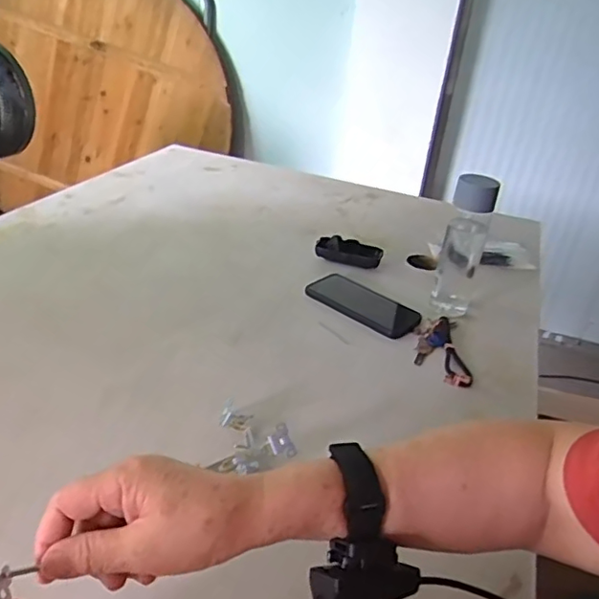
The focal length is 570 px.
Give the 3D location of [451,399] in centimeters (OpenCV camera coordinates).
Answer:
(18.4, 12.2, 69.3)

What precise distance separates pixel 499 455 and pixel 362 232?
0.774 metres

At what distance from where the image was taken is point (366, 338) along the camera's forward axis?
2.575 feet

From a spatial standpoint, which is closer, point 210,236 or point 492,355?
point 492,355

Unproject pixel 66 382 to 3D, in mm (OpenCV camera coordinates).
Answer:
(-263, 94, 644)

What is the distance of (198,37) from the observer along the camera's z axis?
2134mm

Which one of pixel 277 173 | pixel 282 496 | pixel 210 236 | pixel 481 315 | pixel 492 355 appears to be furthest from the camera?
pixel 277 173

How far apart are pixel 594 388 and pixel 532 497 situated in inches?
83.43

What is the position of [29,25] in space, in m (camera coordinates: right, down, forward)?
(-1.088, -1.103, 2.291)

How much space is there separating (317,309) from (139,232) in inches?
14.16

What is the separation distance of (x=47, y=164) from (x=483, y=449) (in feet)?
8.316

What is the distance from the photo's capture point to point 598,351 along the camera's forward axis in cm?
237.6

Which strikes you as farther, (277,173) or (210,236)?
(277,173)

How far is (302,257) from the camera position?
1.005 m

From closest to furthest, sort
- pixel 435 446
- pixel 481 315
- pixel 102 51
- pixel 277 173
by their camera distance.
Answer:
1. pixel 435 446
2. pixel 481 315
3. pixel 277 173
4. pixel 102 51

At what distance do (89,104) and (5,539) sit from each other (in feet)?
7.327

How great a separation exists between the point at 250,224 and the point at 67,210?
33.9 cm

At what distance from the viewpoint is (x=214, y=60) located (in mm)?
2203

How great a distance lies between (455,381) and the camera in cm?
70.6

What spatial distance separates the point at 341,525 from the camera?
36.9 centimetres

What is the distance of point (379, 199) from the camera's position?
51.88 inches

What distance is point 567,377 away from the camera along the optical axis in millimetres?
2268
